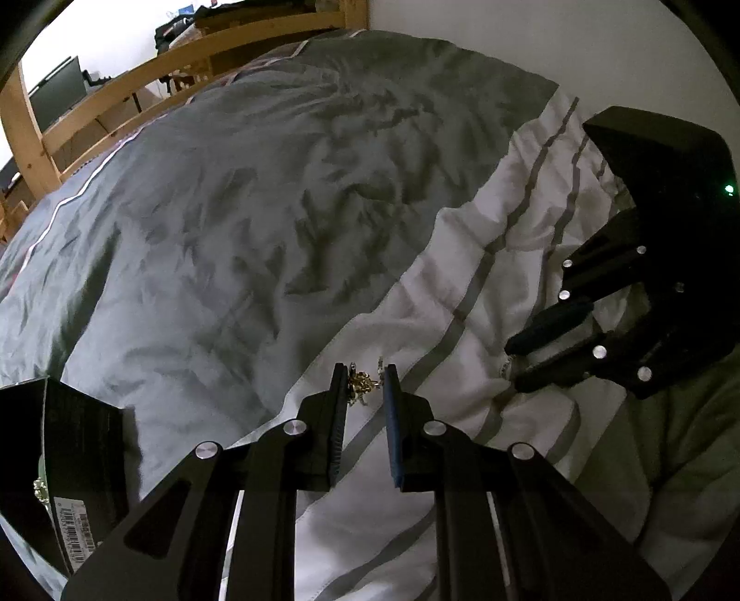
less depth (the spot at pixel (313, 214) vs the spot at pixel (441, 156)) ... spot at pixel (313, 214)
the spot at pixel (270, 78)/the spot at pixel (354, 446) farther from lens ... spot at pixel (270, 78)
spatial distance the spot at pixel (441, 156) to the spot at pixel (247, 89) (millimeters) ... 339
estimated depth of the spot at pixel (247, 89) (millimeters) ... 327
